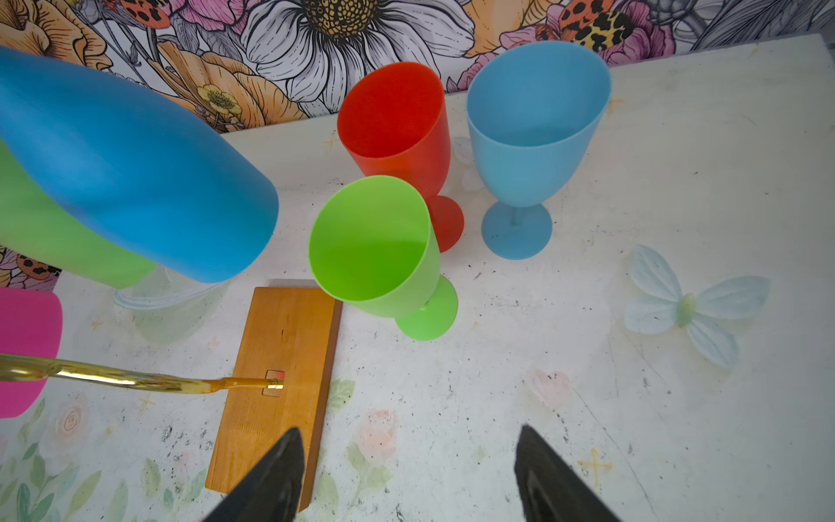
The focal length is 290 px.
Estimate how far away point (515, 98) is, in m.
0.22
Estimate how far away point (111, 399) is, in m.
0.41
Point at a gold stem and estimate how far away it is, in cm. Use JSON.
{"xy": [102, 376], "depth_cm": 18.1}
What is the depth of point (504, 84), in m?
0.21
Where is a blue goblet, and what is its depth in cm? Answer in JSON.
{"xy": [537, 98], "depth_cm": 22.4}
